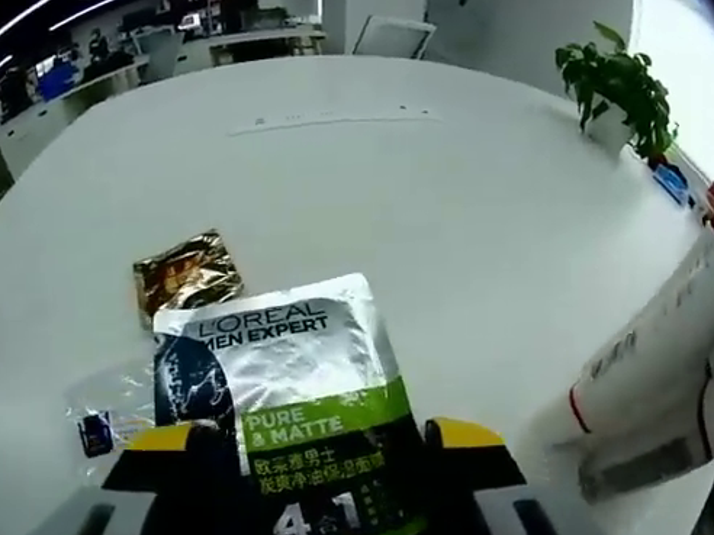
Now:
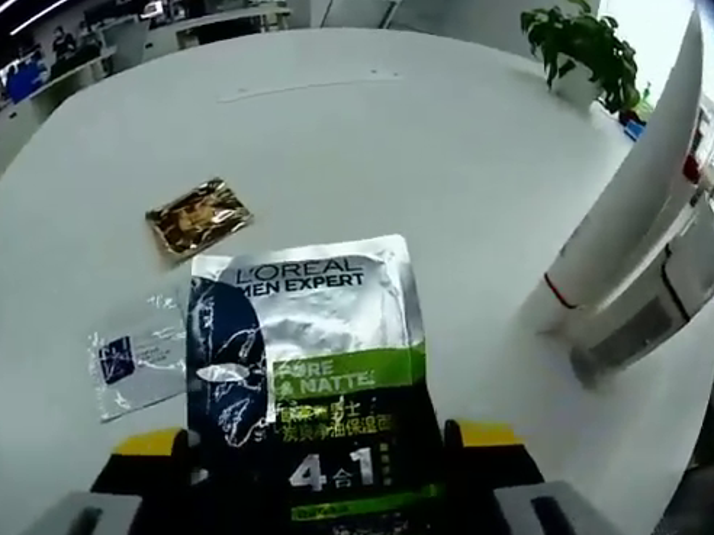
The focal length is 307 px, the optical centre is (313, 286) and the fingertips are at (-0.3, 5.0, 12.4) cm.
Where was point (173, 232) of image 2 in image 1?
[158, 293]
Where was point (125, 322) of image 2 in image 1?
[104, 392]
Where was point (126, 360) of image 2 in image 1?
[106, 436]
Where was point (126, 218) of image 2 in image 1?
[118, 265]
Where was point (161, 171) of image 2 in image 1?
[162, 209]
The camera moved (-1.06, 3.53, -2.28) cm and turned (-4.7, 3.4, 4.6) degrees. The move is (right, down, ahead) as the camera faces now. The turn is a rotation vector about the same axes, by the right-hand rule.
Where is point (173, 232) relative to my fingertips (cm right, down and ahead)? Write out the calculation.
In image 1: (158, 293)
Lens distortion: too large to triangulate
Depth: about 18.8 cm
Right of the camera: about -9.4 cm
Down from the camera: about -3.6 cm
Offset = (right, down, depth) - fingertips = (-9.4, -3.6, 18.8) - (-0.3, 5.0, 12.4) = (-9.1, -8.6, 6.4) cm
Between the fingers? no
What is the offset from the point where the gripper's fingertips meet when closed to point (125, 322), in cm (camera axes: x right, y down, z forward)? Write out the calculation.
In image 1: (104, 392)
Lens distortion: too large to triangulate
Depth: about 15.1 cm
Right of the camera: about -10.7 cm
Down from the camera: about 2.1 cm
Offset = (right, down, depth) - fingertips = (-10.7, 2.1, 15.1) - (-0.3, 5.0, 12.4) = (-10.4, -2.9, 2.7) cm
Between the fingers? no
